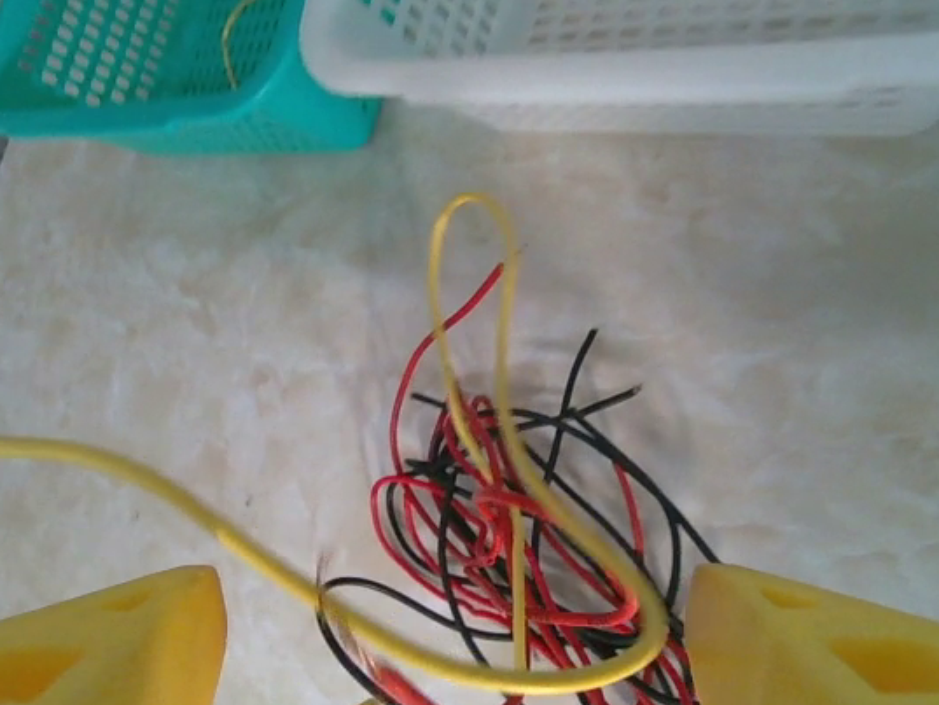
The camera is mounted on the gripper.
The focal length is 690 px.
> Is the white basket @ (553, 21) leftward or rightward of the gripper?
right
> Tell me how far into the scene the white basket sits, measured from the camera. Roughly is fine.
0.34 m
